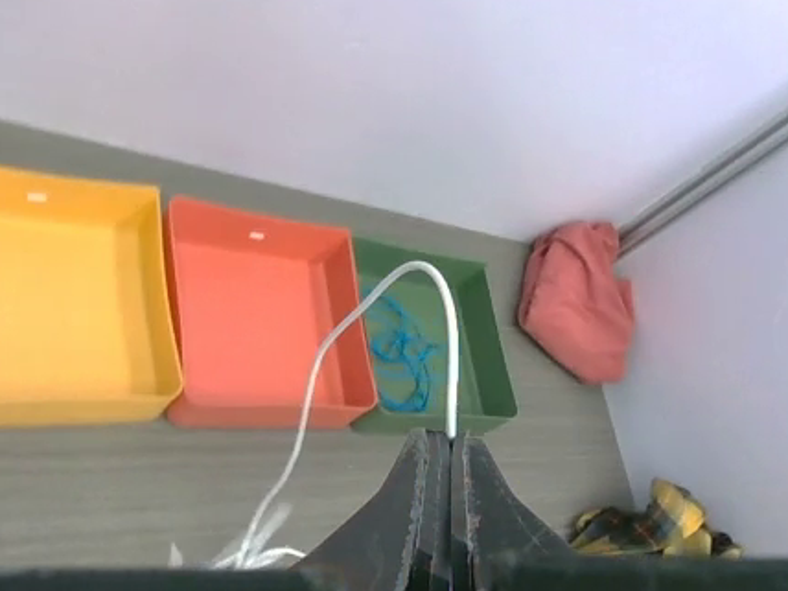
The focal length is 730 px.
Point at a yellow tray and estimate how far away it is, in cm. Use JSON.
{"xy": [39, 317], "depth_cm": 59.1}
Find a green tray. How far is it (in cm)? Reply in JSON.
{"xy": [485, 382], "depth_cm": 84.6}
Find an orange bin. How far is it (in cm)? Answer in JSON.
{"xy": [264, 286], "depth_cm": 73.9}
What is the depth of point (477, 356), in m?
0.860
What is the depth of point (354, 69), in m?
0.678
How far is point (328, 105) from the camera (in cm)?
71.4
